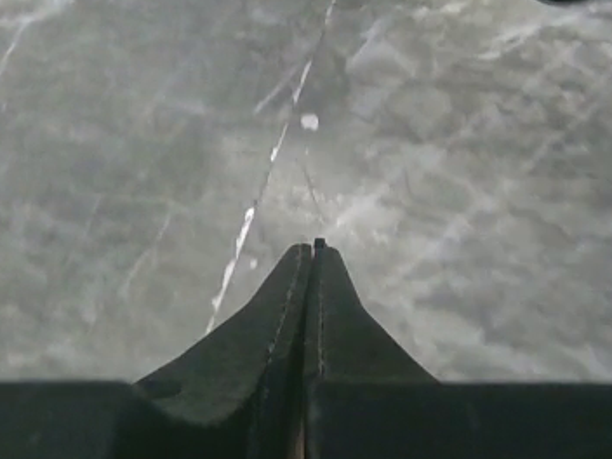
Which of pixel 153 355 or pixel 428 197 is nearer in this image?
pixel 428 197

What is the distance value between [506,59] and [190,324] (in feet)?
0.539

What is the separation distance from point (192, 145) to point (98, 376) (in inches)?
4.57

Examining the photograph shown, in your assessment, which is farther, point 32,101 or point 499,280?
point 32,101

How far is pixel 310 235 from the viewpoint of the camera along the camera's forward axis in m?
0.263

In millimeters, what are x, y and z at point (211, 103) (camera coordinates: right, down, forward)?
(-37, -49, 266)

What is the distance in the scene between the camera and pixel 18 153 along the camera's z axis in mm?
304

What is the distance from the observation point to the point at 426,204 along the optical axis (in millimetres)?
245

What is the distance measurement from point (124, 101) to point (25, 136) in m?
0.054

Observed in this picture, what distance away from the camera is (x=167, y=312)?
293 millimetres

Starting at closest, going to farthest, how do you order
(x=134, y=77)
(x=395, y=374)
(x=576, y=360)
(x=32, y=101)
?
(x=395, y=374) < (x=576, y=360) < (x=134, y=77) < (x=32, y=101)

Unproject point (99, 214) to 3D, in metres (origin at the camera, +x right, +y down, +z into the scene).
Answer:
(-0.087, -0.007, 0.295)

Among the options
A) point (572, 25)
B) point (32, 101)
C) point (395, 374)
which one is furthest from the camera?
point (32, 101)

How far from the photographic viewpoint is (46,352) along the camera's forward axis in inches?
12.64

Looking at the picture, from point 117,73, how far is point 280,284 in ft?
0.619

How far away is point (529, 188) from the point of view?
231 millimetres

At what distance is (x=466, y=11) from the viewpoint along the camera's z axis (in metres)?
0.226

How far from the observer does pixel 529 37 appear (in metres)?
0.220

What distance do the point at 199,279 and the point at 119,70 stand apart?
0.091m

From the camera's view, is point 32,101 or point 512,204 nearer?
point 512,204

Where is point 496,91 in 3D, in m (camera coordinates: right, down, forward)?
(0.065, -0.047, 0.228)

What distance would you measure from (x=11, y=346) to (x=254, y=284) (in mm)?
131

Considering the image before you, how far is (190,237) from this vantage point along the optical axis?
0.924 feet
